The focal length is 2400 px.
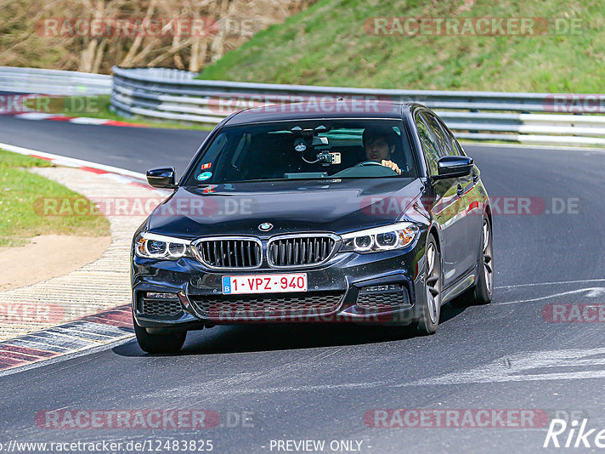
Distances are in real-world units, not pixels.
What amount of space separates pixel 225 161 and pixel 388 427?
6.76m

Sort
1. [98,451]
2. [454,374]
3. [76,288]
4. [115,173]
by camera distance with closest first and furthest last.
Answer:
1. [98,451]
2. [454,374]
3. [76,288]
4. [115,173]

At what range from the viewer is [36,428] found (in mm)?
12617

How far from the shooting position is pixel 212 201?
54.9 feet

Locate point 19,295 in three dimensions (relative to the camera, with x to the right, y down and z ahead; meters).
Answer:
(-2.58, 0.62, 21.87)

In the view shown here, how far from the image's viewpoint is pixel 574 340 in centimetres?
1598

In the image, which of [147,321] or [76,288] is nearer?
[147,321]

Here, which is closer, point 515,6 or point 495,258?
point 495,258

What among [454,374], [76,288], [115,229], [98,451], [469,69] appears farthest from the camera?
[469,69]

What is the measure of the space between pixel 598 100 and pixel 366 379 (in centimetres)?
3440

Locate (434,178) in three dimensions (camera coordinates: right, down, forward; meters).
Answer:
(0.96, -0.36, 17.48)

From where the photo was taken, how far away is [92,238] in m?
28.8

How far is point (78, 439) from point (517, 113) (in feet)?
127

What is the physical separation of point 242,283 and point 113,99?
51647 mm

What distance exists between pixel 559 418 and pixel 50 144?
3747cm

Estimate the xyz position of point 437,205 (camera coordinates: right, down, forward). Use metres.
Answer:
(0.95, -0.15, 16.89)

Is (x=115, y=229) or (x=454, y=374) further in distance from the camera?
(x=115, y=229)

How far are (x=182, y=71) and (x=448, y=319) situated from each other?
57271 millimetres

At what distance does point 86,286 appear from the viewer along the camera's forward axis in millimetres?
22449

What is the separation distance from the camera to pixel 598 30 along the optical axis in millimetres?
65018

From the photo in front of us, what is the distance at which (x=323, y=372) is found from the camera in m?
14.5

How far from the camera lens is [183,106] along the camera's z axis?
58892 mm

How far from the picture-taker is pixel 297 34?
79.0 meters
